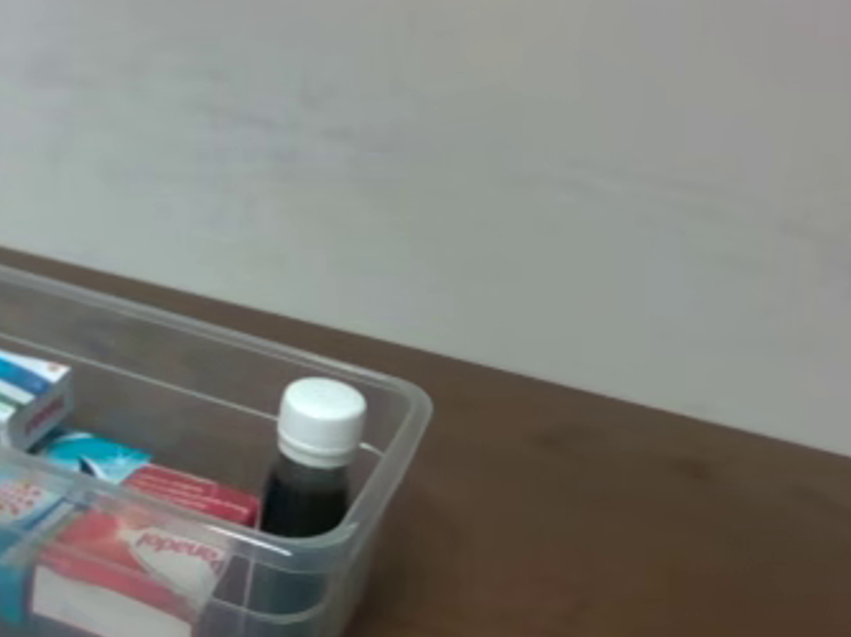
the white cap breadth	28 millimeters
proximity winner the container vs the white cap	the white cap
